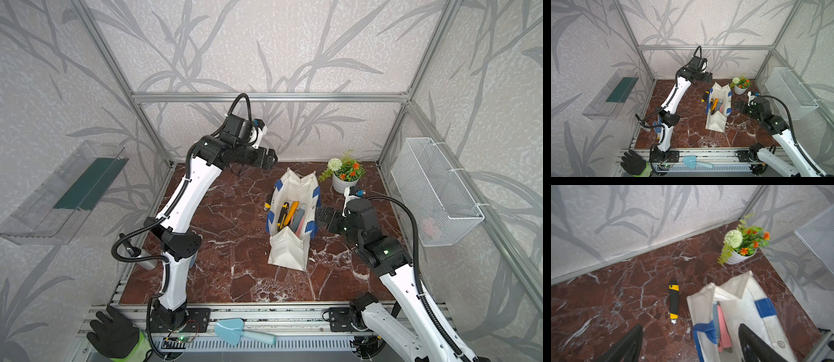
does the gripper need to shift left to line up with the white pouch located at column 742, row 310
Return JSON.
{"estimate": false}
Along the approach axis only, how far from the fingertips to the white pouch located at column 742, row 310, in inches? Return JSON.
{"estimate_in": 5.5}
